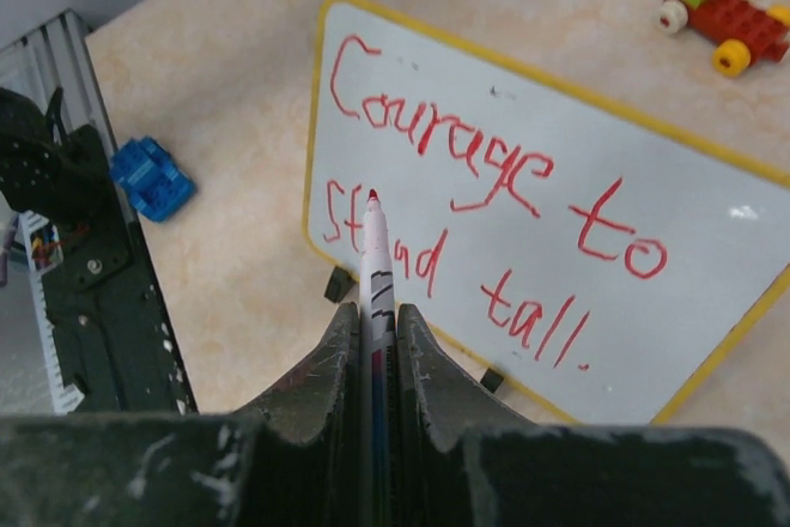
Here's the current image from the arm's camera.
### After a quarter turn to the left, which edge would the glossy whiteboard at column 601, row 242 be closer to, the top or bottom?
top

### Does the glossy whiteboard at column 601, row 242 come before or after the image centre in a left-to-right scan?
after

